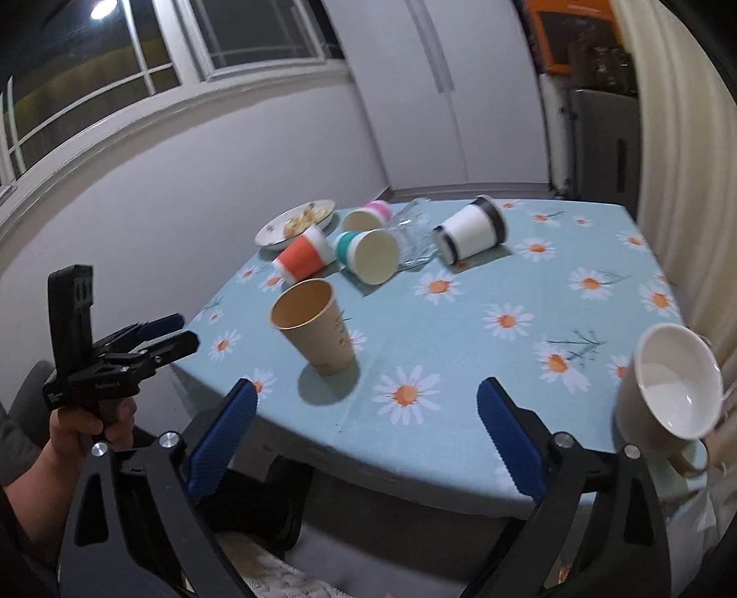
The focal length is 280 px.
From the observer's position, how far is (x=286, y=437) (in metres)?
0.274

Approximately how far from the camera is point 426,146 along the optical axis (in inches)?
56.40

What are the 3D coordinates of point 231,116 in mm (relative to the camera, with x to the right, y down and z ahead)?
(-470, -668, 746)

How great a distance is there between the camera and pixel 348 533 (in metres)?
0.490

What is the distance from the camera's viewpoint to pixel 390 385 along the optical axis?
270mm

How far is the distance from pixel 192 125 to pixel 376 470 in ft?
3.289

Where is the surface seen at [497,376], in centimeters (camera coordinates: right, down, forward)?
(12.3, 6.4, 23.6)

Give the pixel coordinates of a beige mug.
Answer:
(668, 391)

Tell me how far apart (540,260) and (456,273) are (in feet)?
0.404

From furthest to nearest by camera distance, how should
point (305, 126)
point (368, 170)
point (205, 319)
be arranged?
point (368, 170) → point (305, 126) → point (205, 319)

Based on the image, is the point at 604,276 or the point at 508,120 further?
the point at 508,120

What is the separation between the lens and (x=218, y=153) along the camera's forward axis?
74.6 cm

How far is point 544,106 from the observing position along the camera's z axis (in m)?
0.961

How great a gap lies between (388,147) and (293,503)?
177.4 centimetres

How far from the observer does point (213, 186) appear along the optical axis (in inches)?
30.04

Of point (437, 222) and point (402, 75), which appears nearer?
point (437, 222)

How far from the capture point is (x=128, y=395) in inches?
5.37

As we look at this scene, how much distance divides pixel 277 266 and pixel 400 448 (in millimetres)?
333
